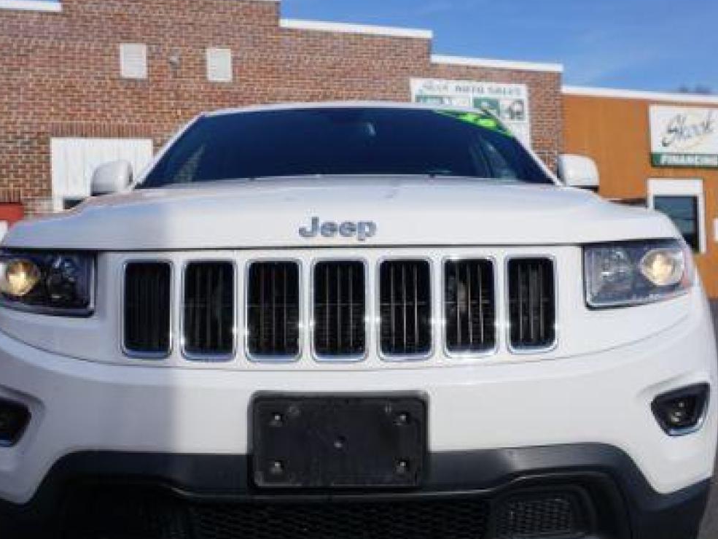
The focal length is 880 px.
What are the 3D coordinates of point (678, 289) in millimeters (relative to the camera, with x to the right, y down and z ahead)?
(870, 54, 2390)

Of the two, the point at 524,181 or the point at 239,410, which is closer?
the point at 239,410

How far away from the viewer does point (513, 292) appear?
222 cm

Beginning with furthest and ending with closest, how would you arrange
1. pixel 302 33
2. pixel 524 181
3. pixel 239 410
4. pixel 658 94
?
pixel 658 94 > pixel 302 33 > pixel 524 181 > pixel 239 410

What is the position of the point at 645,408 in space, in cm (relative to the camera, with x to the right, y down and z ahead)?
(71, 34, 216)

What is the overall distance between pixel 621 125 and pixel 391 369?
17654 millimetres

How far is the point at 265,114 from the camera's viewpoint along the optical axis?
4.05 m

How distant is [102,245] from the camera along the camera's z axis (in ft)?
7.41

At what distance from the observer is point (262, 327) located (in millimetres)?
2159

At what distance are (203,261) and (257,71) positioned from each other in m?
13.2

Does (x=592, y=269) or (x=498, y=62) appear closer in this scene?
(x=592, y=269)

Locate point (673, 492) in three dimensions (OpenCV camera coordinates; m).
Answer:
(0.80, 0.57, 2.21)

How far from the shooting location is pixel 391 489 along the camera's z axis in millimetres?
2022

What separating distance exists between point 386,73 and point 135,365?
1437 centimetres

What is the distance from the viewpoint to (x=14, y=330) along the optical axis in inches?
89.2

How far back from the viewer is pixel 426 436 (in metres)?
2.04

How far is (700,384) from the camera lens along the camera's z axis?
2.28m

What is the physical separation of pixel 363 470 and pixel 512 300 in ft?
1.88

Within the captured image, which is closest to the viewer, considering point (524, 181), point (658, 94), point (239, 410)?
point (239, 410)

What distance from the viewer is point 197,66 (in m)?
14.5

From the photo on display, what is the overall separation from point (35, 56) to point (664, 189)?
1297cm

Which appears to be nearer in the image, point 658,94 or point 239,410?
point 239,410

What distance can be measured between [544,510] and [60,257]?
139 centimetres
